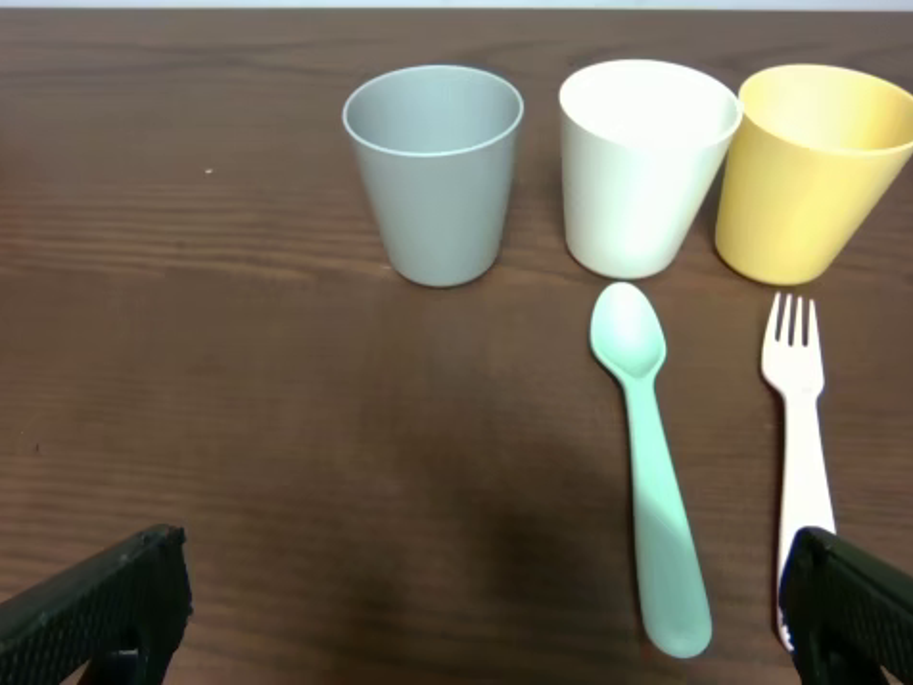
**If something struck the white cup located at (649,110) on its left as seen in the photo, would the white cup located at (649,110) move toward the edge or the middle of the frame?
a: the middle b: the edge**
b: the edge

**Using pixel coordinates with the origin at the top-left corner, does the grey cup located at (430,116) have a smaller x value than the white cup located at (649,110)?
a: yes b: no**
a: yes

